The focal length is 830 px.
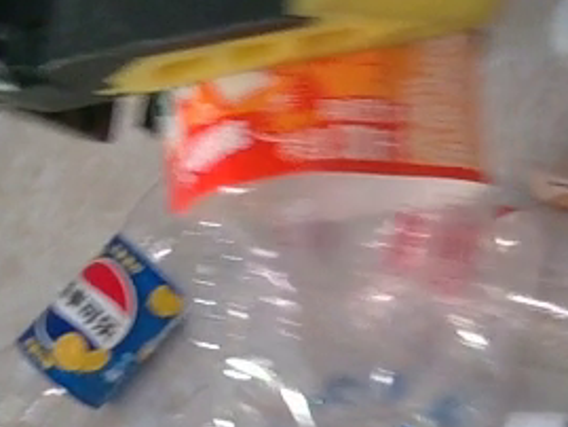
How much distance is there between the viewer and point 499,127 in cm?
42.9

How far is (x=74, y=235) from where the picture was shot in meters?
0.560

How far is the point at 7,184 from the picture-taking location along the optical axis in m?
0.638

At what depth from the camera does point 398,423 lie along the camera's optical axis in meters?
0.360

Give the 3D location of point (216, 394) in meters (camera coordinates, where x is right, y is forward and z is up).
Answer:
(-0.034, 0.422, -0.092)

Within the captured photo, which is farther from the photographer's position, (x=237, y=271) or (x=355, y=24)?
(x=237, y=271)

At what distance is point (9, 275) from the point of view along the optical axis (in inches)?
22.46

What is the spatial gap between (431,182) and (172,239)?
1.072 ft

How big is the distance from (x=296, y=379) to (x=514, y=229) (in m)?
0.129

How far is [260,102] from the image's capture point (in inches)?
5.42

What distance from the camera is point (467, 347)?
36.4 centimetres

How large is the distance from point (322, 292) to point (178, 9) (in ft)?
1.035

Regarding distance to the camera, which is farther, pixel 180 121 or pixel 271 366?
pixel 271 366

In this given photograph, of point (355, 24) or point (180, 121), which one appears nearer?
point (355, 24)

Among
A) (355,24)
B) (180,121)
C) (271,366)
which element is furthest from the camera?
(271,366)

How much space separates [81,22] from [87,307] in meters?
0.320

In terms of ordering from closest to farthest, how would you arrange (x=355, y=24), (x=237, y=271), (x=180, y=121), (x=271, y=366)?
(x=355, y=24) < (x=180, y=121) < (x=271, y=366) < (x=237, y=271)

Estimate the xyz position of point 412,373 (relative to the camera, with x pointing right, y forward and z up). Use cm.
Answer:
(5.8, 37.1, -7.2)

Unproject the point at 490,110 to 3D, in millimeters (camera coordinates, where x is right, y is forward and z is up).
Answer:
(108, 435, 53)

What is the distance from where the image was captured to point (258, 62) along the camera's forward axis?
0.132m

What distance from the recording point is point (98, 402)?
43.1cm

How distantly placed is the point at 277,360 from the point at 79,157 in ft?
0.883

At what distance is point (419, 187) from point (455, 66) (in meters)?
0.021
